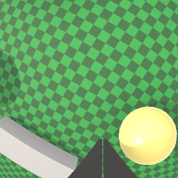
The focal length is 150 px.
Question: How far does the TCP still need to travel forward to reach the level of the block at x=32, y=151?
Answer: 6 millimetres

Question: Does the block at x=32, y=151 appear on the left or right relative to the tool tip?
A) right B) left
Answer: B

